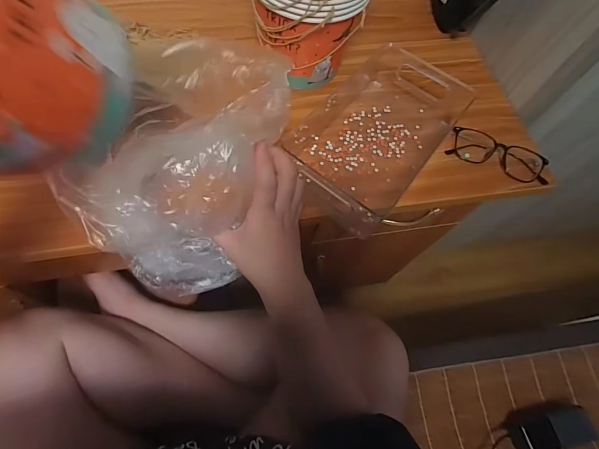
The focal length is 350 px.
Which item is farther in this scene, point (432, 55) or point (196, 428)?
point (432, 55)

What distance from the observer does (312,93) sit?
0.538 meters

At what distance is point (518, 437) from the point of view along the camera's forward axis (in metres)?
0.669

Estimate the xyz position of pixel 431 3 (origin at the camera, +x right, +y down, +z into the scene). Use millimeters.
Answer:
(253, -428, 671)

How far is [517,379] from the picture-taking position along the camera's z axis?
707 mm

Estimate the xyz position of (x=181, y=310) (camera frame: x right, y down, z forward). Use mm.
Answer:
(-216, 157, 646)

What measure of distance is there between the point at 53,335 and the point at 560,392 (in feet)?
2.856

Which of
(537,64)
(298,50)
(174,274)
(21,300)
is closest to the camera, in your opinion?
(174,274)

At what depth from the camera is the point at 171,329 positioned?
2.076 ft

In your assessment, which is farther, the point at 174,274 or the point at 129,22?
the point at 129,22

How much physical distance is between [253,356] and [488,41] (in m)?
0.664

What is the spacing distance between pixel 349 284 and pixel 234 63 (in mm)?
863

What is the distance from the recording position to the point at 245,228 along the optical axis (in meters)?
0.362

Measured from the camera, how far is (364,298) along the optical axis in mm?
1541

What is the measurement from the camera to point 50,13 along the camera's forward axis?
0.169 m

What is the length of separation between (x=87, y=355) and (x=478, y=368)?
0.674m

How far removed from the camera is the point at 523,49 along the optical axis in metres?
0.552

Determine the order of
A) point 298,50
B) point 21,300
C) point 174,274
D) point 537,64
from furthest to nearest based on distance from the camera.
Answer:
1. point 21,300
2. point 537,64
3. point 298,50
4. point 174,274

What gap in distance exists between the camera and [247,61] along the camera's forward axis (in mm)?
298

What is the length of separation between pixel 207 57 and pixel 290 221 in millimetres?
180

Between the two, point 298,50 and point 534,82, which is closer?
point 298,50

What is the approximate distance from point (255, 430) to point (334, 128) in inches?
18.33

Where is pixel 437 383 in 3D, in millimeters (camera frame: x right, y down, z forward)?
(255, 293, 700)
